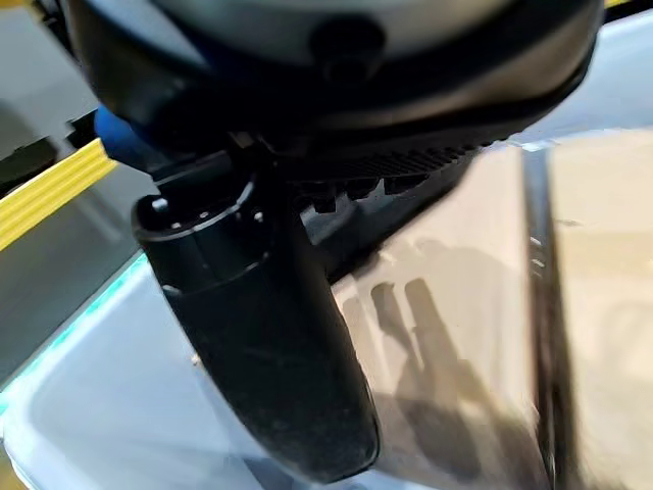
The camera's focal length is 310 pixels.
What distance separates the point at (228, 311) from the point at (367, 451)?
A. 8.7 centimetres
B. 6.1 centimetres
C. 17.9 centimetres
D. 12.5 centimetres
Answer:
B
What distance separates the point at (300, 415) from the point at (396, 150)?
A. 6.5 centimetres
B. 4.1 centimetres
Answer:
A
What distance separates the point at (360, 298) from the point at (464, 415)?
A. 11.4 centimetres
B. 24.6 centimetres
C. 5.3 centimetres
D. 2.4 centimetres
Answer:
A
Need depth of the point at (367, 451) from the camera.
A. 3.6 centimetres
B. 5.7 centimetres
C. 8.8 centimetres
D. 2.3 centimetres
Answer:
C
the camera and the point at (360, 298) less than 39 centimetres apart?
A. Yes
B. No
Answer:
A
